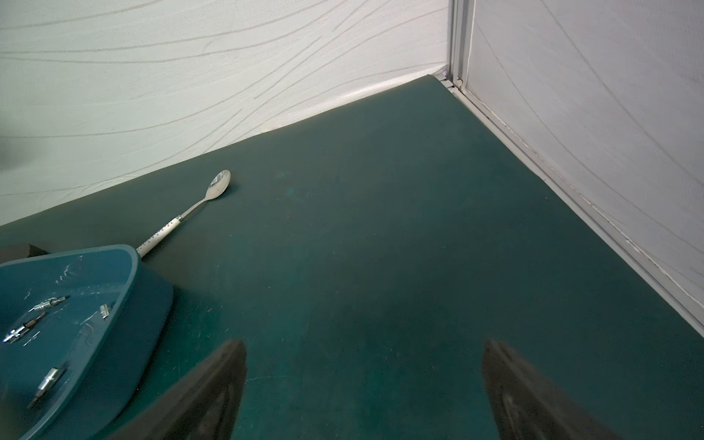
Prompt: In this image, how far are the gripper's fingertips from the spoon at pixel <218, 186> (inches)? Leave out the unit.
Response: 15.0

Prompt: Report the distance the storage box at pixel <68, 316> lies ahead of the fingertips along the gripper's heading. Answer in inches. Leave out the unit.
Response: 6.1

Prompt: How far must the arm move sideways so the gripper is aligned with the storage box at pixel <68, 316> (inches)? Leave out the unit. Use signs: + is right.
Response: -14.1

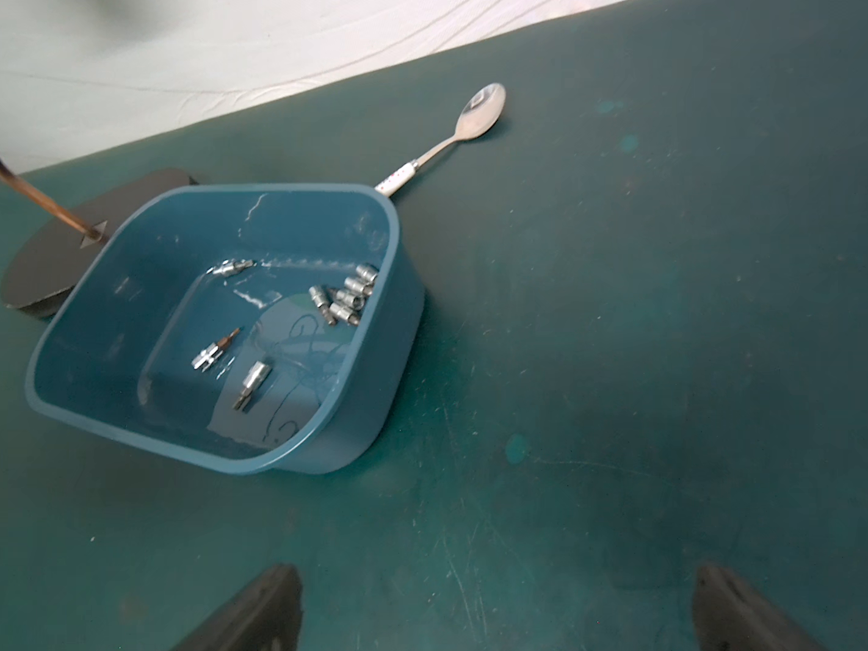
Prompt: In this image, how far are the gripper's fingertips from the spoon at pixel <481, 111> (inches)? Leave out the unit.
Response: 13.7

